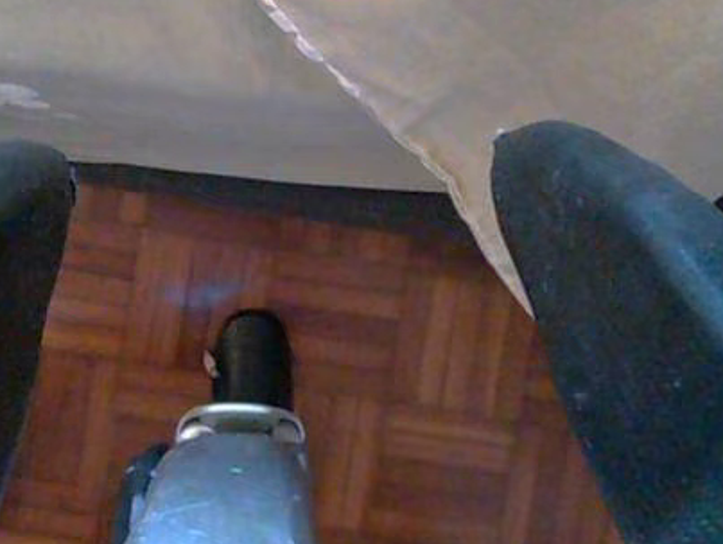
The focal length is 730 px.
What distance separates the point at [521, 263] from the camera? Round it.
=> approx. 0.10m
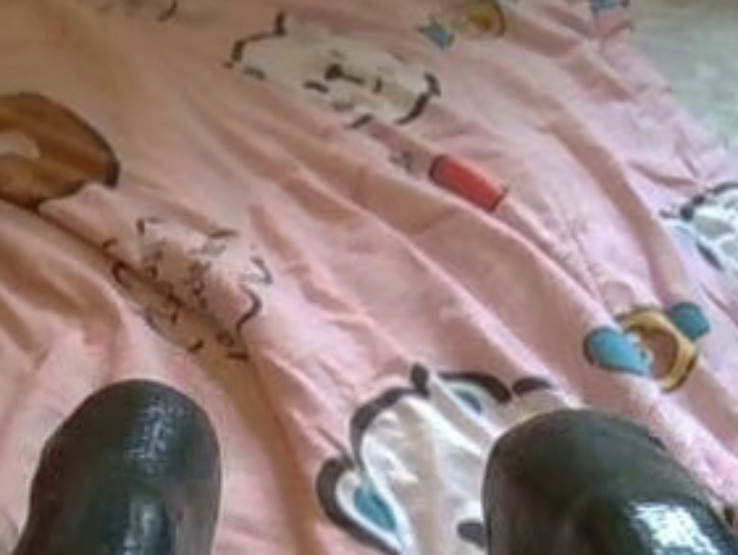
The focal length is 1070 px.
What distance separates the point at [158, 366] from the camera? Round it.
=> approx. 0.58m
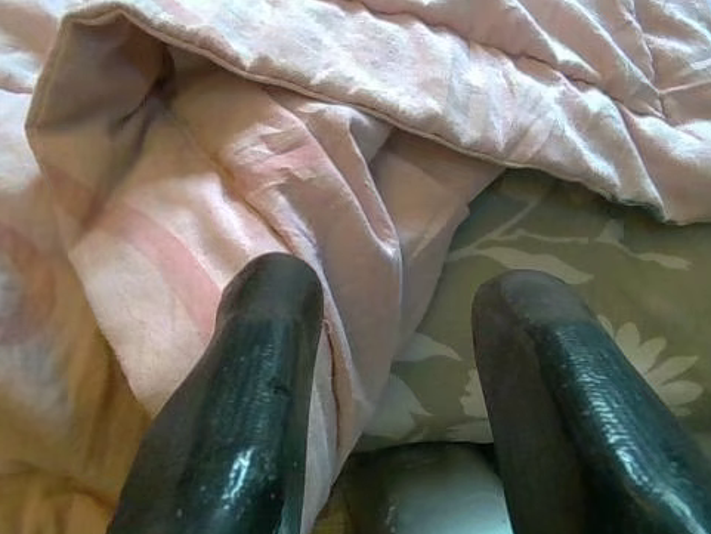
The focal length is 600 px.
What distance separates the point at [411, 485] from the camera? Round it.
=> approx. 0.24m
